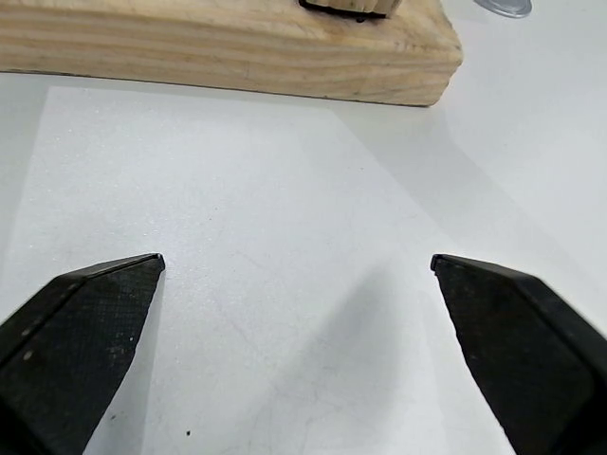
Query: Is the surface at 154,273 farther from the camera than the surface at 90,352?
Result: Yes.
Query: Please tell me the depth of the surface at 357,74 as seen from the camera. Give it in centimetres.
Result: Roughly 13.4 cm.
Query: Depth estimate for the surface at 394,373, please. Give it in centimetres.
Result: Roughly 9.9 cm.
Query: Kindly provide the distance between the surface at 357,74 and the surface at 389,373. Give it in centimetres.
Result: Roughly 12.9 cm.
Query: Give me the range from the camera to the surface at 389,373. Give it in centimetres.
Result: Roughly 9.9 cm.
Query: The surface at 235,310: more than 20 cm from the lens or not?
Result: No.
